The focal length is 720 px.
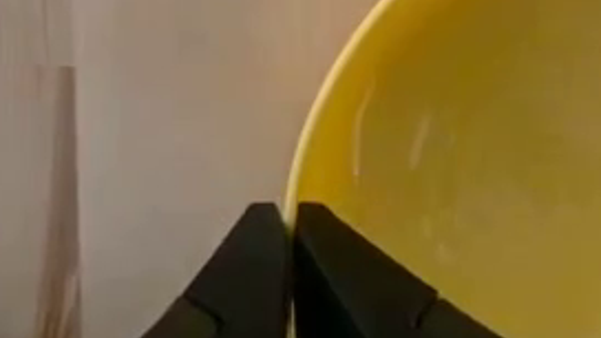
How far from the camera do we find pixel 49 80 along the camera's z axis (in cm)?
14.5

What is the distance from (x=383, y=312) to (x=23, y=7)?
0.339 feet

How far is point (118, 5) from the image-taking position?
140mm

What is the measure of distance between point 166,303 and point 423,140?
0.072 metres

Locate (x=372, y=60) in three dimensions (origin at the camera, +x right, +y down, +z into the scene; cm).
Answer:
(1.3, -2.0, 13.4)

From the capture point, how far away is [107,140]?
0.152 m

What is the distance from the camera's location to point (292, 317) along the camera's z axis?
0.293 ft

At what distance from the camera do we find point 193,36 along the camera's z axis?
0.475 ft

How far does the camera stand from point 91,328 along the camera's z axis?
0.565ft

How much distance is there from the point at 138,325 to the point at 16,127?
0.187ft

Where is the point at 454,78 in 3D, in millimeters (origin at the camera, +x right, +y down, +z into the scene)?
(30, -18, 145)

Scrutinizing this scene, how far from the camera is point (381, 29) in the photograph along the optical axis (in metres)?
0.130

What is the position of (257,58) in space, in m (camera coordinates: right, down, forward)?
(-0.009, -0.023, 0.148)

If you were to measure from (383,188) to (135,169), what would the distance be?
2.11 inches

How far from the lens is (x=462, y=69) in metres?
0.145

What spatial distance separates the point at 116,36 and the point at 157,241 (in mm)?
49

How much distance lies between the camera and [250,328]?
0.221ft

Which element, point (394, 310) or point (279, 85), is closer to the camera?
point (394, 310)

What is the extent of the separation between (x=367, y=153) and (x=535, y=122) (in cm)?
3.8
